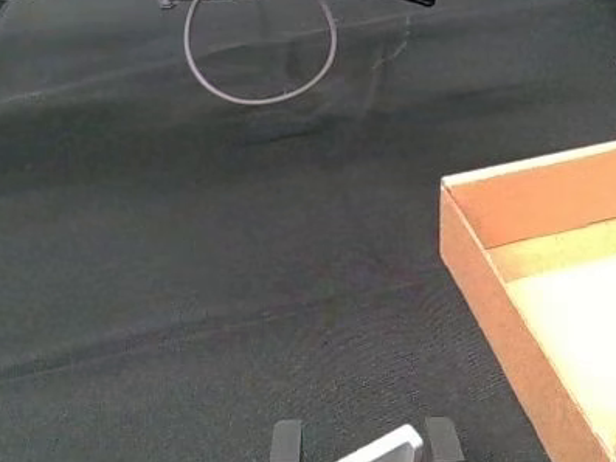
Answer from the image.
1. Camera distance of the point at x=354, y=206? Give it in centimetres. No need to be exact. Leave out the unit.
30
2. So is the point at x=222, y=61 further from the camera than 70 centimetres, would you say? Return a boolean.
false
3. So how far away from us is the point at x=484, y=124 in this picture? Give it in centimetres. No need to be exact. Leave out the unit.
35
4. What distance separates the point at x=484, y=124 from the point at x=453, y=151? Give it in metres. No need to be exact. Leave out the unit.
0.03
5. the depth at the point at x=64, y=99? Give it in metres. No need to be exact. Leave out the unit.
0.43
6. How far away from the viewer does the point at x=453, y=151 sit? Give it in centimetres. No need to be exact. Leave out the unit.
33
